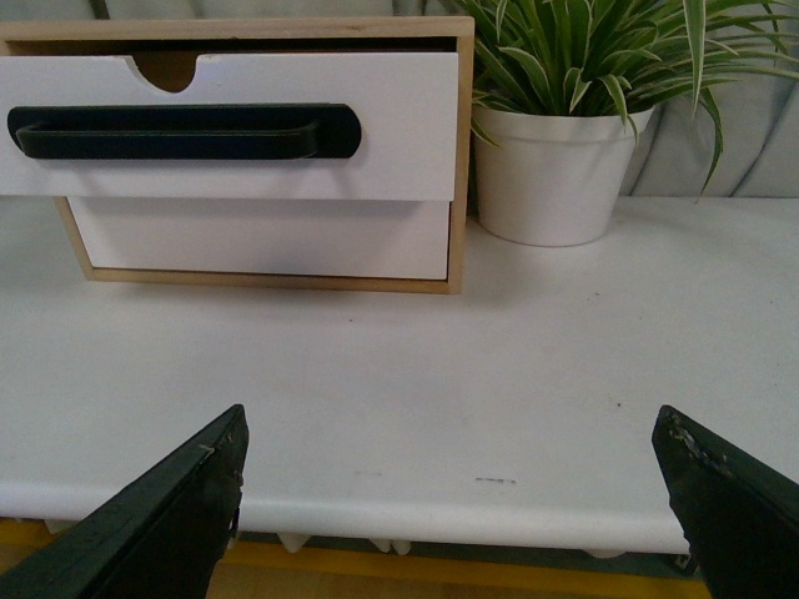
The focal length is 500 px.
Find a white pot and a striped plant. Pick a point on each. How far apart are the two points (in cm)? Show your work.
White pot: pixel (553, 174), depth ≈ 46.7 cm
Striped plant: pixel (551, 56), depth ≈ 44.7 cm
Offset across the image ≈ 10.2 cm
Depth offset = 46.7 − 44.7 = 2.0 cm
Total distance = √(offset across the image² + depth offset²) = √(10.2² + 2.0²) = 10.4 cm
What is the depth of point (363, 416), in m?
0.31
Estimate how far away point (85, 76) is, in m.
0.29
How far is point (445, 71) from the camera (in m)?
0.26
